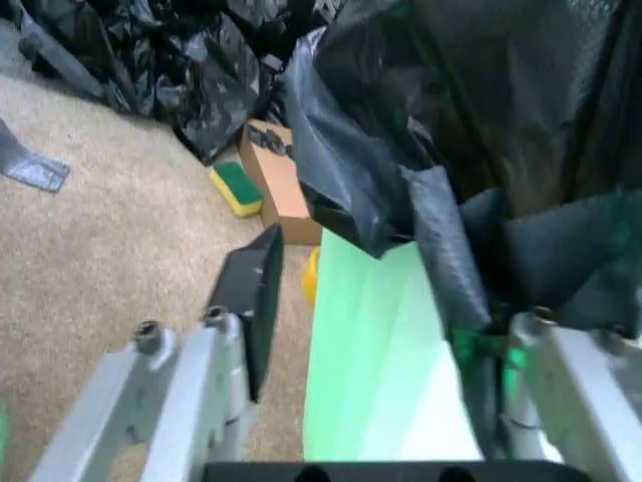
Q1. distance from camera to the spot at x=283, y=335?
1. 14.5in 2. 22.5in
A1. 2

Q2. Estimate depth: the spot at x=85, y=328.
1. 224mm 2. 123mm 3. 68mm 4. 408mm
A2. 4

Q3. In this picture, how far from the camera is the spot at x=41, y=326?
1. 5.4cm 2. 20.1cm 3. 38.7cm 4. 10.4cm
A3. 3

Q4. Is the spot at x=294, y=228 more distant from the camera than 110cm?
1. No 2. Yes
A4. 1

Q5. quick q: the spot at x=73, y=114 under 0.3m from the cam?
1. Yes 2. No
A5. 2

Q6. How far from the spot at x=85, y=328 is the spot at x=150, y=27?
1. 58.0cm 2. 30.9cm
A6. 1

